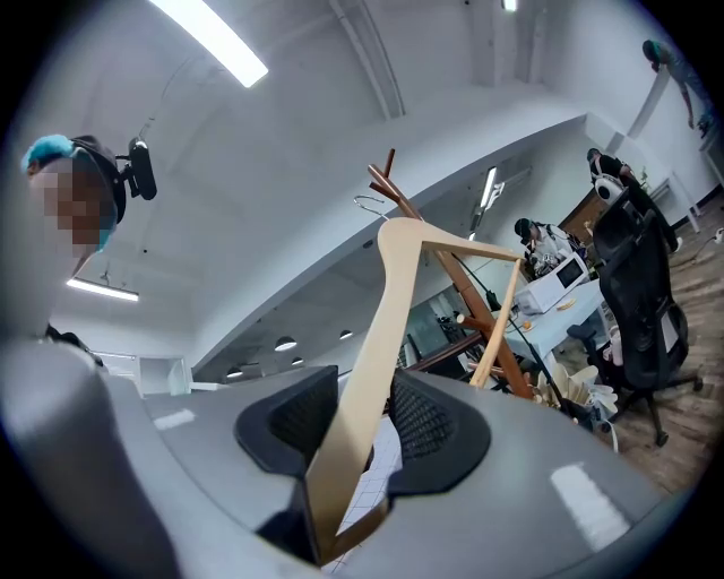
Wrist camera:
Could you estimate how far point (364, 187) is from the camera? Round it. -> The range from the camera to point (364, 187) is 1.6 meters.
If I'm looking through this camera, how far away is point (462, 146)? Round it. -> The distance from the camera to point (462, 146) is 1.2 meters.
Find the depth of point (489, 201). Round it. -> Point (489, 201) has a depth from the camera of 3.0 meters.
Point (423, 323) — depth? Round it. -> The distance from the camera to point (423, 323) comes out to 6.2 meters.
